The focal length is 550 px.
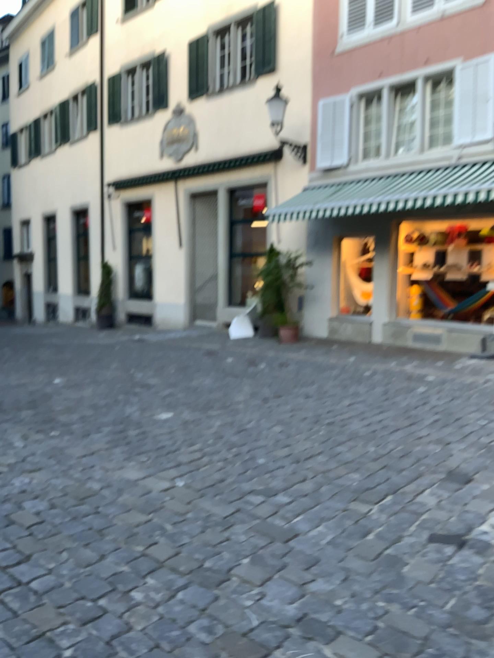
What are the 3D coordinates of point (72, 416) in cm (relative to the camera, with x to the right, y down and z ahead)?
(-149, 81, 473)

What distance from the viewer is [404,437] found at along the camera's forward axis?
14.4 ft

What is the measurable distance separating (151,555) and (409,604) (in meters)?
1.11

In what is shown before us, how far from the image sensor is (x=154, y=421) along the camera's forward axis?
469cm

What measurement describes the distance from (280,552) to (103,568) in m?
0.79

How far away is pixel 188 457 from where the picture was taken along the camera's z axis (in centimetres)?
382

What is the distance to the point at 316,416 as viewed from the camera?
4969 millimetres

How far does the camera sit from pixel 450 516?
2.97 meters

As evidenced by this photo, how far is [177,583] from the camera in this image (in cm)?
227

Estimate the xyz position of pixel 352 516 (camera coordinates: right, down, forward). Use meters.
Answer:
(0.57, 1.04, 2.96)

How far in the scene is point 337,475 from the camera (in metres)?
3.55

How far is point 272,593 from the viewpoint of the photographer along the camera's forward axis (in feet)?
7.29

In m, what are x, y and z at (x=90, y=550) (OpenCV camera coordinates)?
(-0.71, 1.04, 2.51)

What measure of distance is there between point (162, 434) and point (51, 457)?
0.90m

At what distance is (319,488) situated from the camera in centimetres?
333

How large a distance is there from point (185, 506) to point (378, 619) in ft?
4.12

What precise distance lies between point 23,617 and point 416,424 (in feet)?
11.8
